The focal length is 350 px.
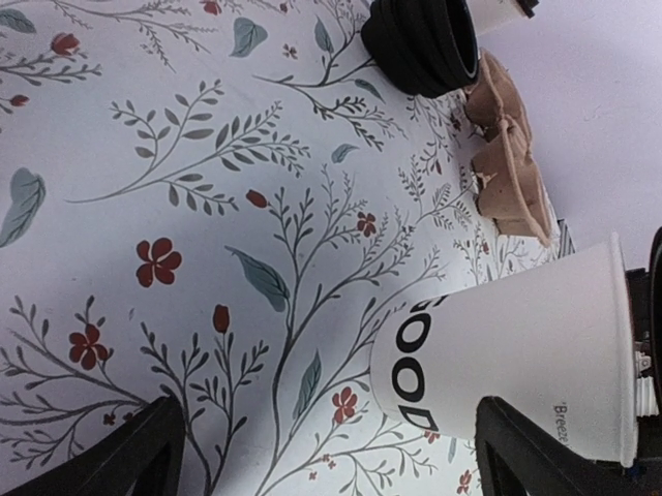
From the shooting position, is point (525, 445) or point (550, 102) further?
point (550, 102)

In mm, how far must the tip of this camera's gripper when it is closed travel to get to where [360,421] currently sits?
60

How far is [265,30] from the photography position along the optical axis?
16.3 centimetres

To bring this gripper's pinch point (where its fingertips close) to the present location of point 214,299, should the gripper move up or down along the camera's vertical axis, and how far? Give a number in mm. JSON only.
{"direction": "up", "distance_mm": 32}

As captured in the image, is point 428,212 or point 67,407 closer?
point 67,407

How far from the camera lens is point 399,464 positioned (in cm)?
15.3

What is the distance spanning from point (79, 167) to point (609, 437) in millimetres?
186

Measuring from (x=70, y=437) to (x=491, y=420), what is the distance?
0.121m

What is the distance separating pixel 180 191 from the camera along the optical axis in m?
0.117

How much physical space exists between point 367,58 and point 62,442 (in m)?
0.262

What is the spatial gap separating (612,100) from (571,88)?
7.5 centimetres

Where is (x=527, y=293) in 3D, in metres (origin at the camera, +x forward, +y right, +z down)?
(0.104, 0.066, 0.017)

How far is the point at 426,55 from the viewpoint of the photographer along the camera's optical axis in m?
0.196

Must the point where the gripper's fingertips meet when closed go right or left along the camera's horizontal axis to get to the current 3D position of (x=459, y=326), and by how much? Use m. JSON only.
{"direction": "right", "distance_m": 0.048}

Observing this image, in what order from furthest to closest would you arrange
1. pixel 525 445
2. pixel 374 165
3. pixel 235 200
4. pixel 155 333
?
pixel 374 165, pixel 235 200, pixel 155 333, pixel 525 445

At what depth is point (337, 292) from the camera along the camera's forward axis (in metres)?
0.154

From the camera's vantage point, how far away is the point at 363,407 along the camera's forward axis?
14.8 centimetres

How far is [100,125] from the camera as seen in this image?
10.0 centimetres

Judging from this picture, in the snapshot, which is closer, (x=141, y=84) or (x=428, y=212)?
(x=141, y=84)

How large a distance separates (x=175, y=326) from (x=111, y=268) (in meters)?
0.028

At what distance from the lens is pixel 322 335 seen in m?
0.142

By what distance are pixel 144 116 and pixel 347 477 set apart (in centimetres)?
16.9

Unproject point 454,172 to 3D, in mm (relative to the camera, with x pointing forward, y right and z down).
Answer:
(263, 100, -56)

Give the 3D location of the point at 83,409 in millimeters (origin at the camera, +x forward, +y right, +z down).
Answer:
(78, -72, 49)

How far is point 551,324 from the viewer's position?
0.090 metres

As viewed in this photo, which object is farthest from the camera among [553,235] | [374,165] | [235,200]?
[553,235]

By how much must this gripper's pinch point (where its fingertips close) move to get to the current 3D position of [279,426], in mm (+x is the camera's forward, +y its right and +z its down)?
(26, -19, 17)
